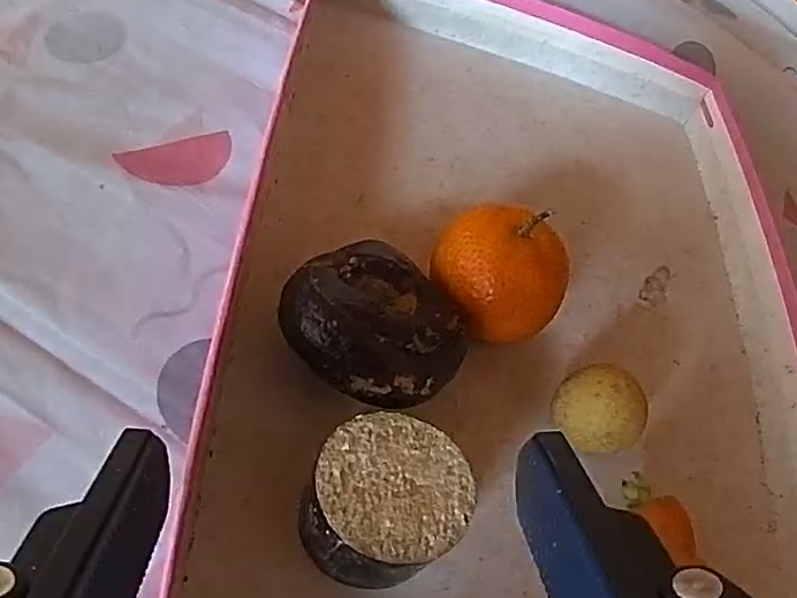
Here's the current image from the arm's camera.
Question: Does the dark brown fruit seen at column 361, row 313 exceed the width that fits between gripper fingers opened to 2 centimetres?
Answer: Yes

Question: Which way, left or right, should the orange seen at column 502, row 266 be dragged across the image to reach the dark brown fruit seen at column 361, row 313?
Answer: Left

